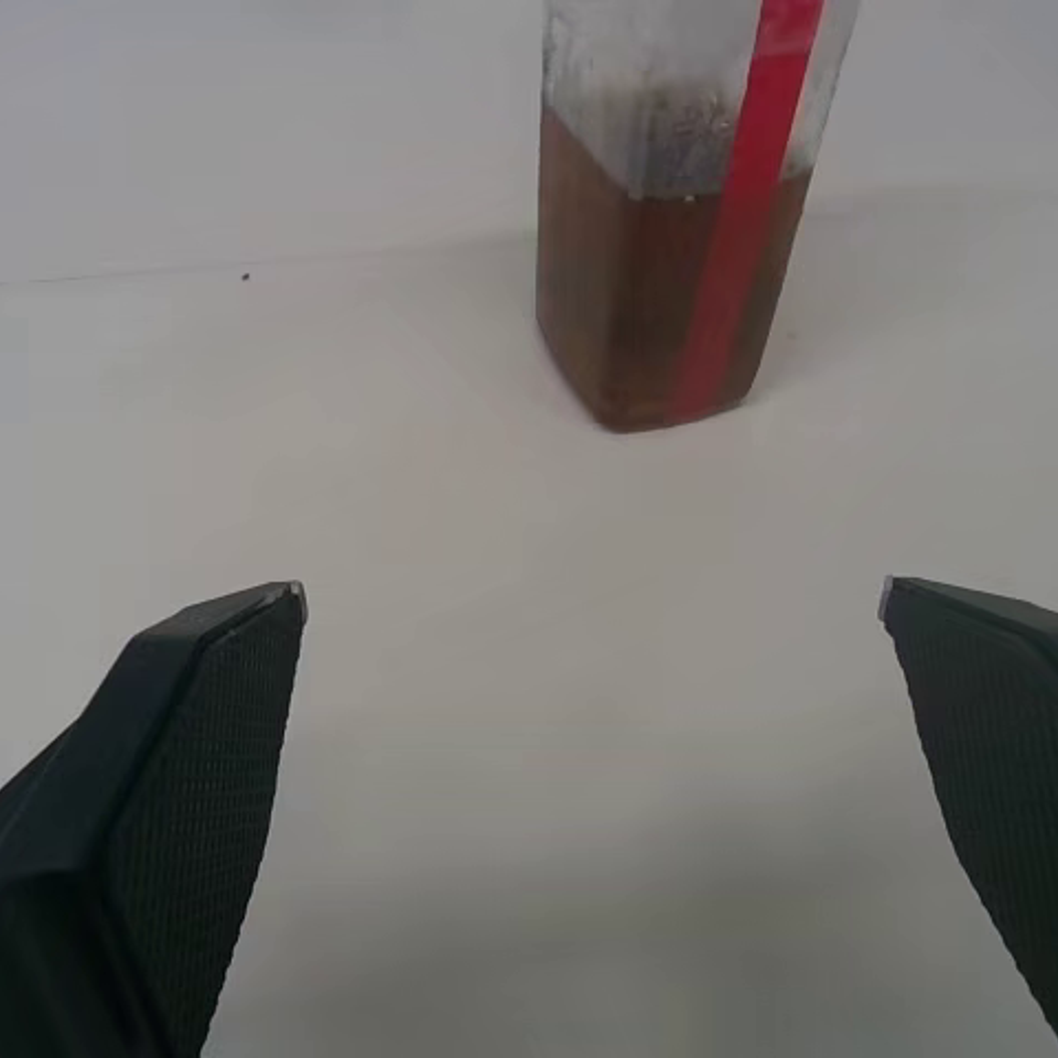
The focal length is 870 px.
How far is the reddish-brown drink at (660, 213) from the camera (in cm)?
18.2
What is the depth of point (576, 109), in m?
0.16
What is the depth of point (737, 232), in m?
0.16
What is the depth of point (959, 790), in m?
0.09
